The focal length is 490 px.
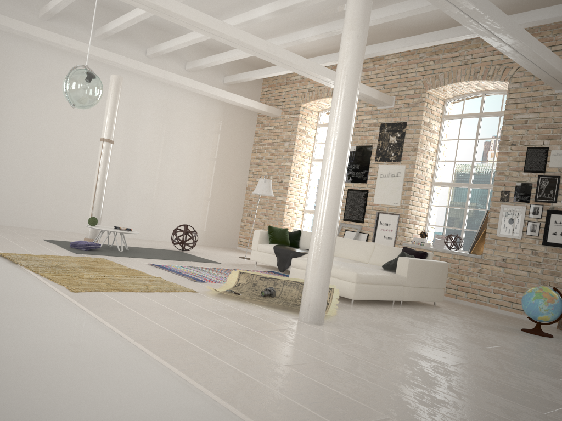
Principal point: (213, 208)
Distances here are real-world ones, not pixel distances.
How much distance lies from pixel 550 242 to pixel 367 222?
10.6ft

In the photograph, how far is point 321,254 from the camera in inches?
180

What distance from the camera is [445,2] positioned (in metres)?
5.23

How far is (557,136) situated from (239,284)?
17.6ft

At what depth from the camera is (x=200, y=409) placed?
2309mm

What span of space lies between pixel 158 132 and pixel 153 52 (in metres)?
1.77

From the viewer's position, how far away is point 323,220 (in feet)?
15.0

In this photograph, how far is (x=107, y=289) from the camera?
473cm

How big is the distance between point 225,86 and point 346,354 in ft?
31.6

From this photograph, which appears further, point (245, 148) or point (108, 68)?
point (245, 148)

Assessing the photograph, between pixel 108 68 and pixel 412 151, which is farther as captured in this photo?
pixel 108 68

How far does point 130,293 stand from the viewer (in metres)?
4.71

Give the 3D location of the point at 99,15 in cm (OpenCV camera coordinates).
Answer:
(-239, -405, 1025)

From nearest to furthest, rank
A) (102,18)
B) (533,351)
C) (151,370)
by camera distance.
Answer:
(151,370), (533,351), (102,18)

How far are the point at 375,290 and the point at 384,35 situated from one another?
18.3 feet

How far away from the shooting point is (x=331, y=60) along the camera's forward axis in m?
9.46

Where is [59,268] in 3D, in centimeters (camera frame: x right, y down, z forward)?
(-173, 68, 551)

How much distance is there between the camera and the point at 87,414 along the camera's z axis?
81.7 inches

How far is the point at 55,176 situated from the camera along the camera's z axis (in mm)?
10003

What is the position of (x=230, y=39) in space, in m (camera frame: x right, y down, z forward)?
(0.25, -2.54, 7.36)

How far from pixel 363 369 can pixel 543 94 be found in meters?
6.53

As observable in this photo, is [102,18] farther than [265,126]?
No

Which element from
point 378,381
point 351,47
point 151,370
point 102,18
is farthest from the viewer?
point 102,18
